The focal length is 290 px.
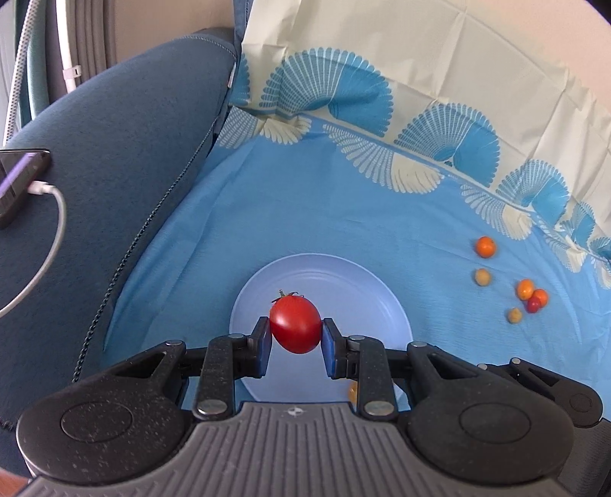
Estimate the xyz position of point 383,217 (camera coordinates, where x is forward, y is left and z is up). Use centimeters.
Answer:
(42.3, -13.1, 6.0)

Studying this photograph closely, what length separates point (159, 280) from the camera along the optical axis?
28.3 cm

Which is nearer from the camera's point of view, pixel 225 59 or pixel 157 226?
pixel 157 226

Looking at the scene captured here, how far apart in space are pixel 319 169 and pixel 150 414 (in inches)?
17.30

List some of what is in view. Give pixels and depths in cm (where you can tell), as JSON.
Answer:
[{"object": "pale blue plate", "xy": [355, 286], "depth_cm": 32.5}, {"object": "phone", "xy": [19, 183]}, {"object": "red tomato", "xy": [295, 324], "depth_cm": 13.0}, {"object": "blue patterned cloth", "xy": [343, 214], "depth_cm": 40.7}, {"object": "dark blue armrest", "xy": [114, 153], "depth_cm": 21.4}]

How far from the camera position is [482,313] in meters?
0.36

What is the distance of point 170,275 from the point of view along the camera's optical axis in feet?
0.95

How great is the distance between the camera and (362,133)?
1.691 feet

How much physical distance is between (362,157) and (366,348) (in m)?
0.46

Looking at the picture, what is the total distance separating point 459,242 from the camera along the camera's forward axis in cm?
43.2

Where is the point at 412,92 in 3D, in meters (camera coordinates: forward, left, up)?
(0.446, -0.218, 0.312)

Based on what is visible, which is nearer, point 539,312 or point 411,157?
point 539,312

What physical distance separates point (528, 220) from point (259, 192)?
2.039ft

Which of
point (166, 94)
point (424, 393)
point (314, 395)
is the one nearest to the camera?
point (424, 393)

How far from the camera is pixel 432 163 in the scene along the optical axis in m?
0.54

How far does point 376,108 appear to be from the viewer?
0.48 metres

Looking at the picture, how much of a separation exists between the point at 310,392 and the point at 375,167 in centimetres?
39.9

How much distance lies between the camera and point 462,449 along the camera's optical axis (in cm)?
4.1
